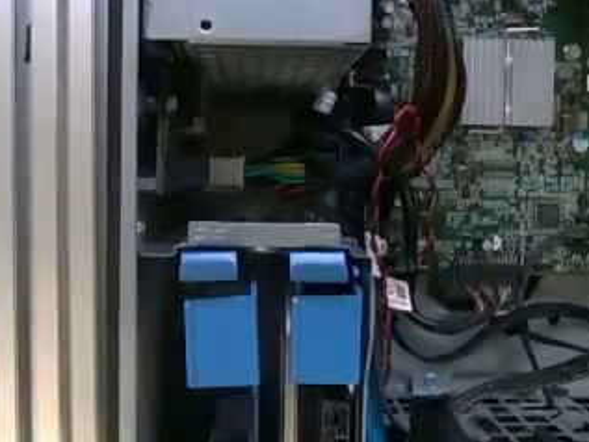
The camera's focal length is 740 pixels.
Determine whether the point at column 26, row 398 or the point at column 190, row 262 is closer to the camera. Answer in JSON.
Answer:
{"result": "point at column 190, row 262"}
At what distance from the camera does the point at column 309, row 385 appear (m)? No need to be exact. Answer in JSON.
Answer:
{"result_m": 0.22}
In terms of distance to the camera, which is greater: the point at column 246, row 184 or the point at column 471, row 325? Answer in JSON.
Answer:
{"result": "point at column 471, row 325"}
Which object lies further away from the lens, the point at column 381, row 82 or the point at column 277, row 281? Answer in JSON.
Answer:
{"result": "point at column 381, row 82"}
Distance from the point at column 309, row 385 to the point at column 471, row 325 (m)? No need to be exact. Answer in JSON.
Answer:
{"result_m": 0.15}
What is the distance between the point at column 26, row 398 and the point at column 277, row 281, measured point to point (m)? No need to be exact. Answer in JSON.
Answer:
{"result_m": 0.20}
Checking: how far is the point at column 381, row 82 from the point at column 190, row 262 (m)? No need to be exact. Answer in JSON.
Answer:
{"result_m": 0.15}
